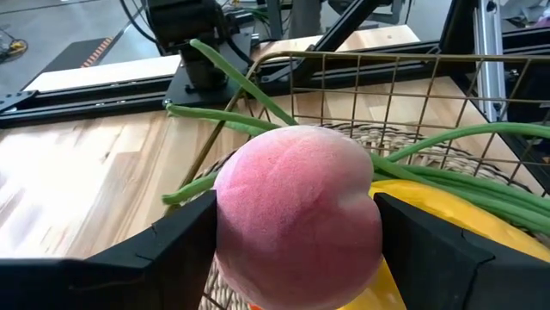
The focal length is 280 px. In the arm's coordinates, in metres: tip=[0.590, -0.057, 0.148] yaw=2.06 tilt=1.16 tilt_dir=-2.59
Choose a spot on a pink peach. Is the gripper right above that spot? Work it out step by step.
Pink peach: pixel (296, 207)
Where the gripper would land: (302, 205)
Gap right in the image ~ -0.001 m
Gap up in the image ~ -0.017 m
Image right, in the arm's axes = (cos(yaw), sin(yaw)) = (cos(2.06), sin(2.06)) = (-0.470, 0.883)
Image up, in the arm's axes = (-sin(yaw), cos(yaw)) = (-0.883, -0.470)
Move = gap right * image right + gap up * image up = -0.001 * (-0.470, 0.883) + (-0.017) * (-0.883, -0.470) = (0.015, 0.007) m
New position = tip + move = (0.590, -0.057) + (0.015, 0.007) = (0.605, -0.050) m
Distance to move = sqrt(0.015**2 + 0.007**2) = 0.017 m
Lined up (within 0.02 m)? 0.017 < 0.02, so yes
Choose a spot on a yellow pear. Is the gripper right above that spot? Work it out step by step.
Yellow pear: pixel (447, 202)
Where the gripper would land: (302, 205)
Gap right in the image ~ 0.106 m
Gap up in the image ~ 0.060 m
Image right, in the arm's axes = (cos(yaw), sin(yaw)) = (cos(2.06), sin(2.06)) = (-0.470, 0.883)
Image up, in the arm's axes = (-sin(yaw), cos(yaw)) = (-0.883, -0.470)
Move = gap right * image right + gap up * image up = 0.106 * (-0.470, 0.883) + 0.060 * (-0.883, -0.470) = (-0.103, 0.065) m
New position = tip + move = (0.590, -0.057) + (-0.103, 0.065) = (0.487, 0.008) m
Distance to move = sqrt((-0.103)**2 + 0.065**2) = 0.122 m
Lined up (within 0.02 m)? 0.122 >= 0.02, so no
